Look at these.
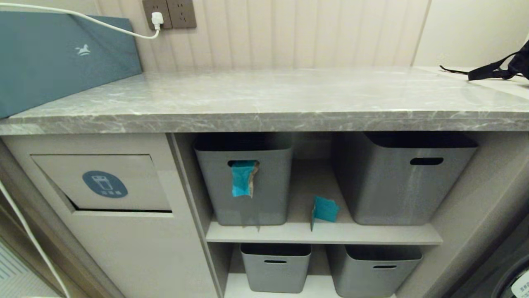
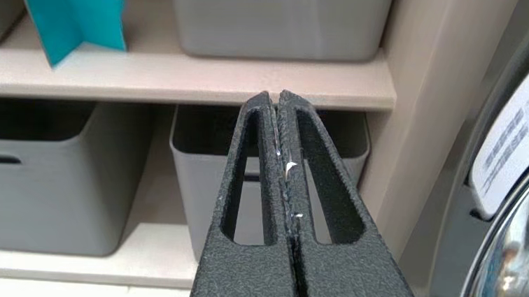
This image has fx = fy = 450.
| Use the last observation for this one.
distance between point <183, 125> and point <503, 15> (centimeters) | 41 |
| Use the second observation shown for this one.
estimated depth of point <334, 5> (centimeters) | 47 |
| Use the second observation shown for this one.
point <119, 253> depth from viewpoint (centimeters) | 80 |
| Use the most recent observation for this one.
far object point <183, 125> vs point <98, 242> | point <98, 242> |
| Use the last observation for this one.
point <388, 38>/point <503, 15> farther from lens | point <388, 38> |
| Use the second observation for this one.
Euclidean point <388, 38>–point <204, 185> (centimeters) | 30 |
